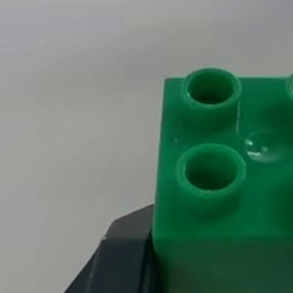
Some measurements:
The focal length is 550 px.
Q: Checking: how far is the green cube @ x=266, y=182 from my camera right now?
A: Approximately 7.8 cm.
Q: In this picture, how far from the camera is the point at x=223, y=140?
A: 8.4 cm, roughly.
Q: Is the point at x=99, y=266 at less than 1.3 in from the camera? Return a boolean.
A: False
